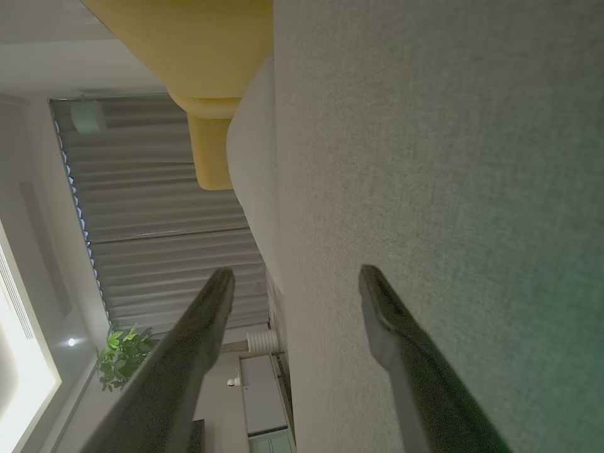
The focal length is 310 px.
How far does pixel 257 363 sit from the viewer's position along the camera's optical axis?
9.933ft

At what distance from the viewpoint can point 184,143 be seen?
352.9 cm

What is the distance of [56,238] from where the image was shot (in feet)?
11.115

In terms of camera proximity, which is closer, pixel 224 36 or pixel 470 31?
pixel 470 31

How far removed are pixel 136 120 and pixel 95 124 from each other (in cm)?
62.7

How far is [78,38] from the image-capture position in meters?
1.486

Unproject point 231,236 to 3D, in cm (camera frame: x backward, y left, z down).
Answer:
(-390.7, 89.9, 12.6)

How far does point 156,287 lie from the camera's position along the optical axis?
382.3cm

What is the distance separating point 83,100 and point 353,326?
374.0cm

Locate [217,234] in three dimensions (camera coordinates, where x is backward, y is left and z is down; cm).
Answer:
(-386.5, 106.4, 10.8)

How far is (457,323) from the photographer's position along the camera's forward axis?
11.6cm

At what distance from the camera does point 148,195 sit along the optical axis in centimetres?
357.0

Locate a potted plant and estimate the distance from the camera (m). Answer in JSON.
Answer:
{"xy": [123, 355], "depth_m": 3.027}

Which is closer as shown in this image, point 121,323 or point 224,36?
point 224,36

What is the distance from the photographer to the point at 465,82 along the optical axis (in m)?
0.104

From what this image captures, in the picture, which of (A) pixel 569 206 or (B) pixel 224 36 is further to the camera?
(B) pixel 224 36

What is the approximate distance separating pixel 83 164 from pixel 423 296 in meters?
4.084

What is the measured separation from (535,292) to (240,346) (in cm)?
379.0
